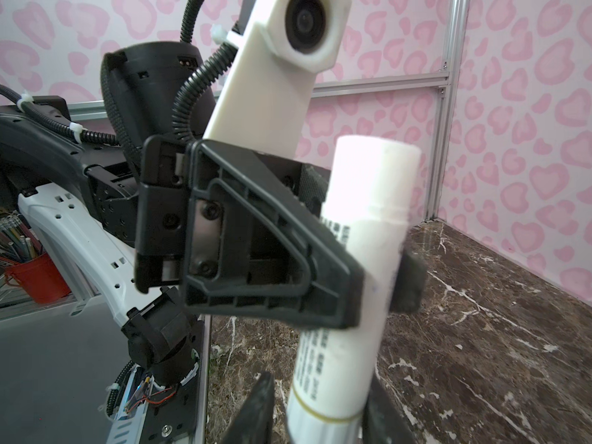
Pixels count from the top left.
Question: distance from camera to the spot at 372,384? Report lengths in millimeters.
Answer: ~80 mm

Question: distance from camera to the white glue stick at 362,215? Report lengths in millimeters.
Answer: ~63 mm

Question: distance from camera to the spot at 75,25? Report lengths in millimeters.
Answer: ~489 mm

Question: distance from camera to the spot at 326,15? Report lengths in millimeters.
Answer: ~105 mm

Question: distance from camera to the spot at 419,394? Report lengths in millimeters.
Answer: ~350 mm

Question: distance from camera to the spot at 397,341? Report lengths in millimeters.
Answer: ~427 mm

